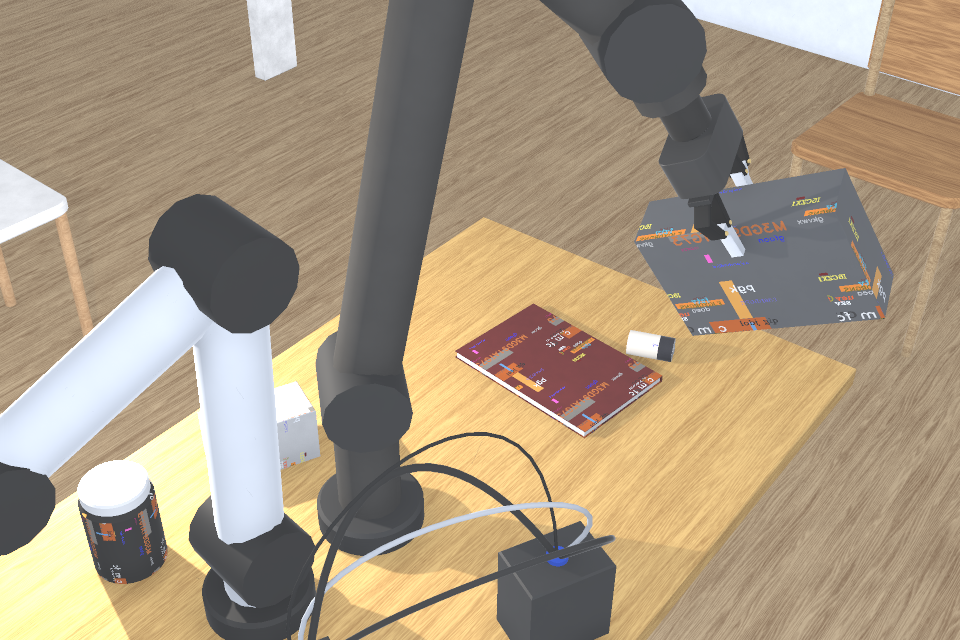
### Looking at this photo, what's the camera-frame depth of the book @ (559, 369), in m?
1.53m

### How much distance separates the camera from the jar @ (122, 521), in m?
1.19m

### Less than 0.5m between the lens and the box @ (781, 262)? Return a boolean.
false

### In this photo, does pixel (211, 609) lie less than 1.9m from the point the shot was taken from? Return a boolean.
true

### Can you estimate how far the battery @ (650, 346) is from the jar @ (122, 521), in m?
0.71m

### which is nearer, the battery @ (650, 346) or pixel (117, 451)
the battery @ (650, 346)

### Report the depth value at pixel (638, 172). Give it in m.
3.67m

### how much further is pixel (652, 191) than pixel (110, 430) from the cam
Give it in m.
0.90m

